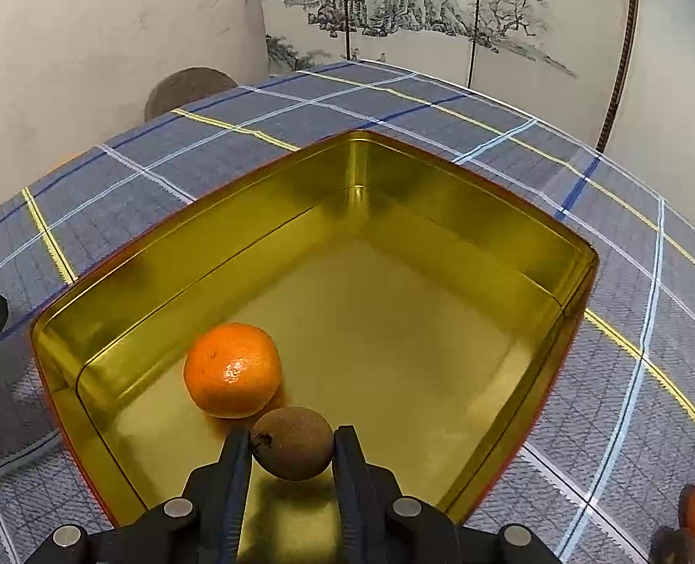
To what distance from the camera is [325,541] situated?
116 millimetres

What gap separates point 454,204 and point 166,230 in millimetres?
170

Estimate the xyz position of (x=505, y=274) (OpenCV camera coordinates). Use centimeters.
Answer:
(10.0, -0.8, 22.1)

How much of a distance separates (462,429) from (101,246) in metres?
0.26

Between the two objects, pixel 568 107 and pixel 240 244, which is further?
pixel 568 107

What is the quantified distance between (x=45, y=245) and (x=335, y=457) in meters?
0.29

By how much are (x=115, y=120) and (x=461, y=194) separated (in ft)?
5.07

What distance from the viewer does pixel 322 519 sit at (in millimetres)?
122

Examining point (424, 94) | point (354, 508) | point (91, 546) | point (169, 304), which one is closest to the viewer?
point (91, 546)

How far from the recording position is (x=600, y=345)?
0.19 m

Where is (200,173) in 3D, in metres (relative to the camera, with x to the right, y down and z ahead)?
(-0.123, -0.098, 0.297)

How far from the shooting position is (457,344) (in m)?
0.18

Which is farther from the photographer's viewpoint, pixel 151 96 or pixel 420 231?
pixel 151 96

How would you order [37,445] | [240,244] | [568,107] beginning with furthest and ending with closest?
[568,107] → [240,244] → [37,445]

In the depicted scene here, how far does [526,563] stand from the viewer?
5.1 centimetres

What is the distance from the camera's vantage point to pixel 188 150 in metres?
0.33

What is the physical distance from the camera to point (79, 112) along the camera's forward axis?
1.09 m

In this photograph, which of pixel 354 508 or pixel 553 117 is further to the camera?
pixel 553 117

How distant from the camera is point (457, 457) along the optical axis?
0.14 meters

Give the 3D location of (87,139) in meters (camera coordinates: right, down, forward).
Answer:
(-1.011, -0.635, 1.172)

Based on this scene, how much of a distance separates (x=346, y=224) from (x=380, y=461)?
153mm

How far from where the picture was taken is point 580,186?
0.33 meters
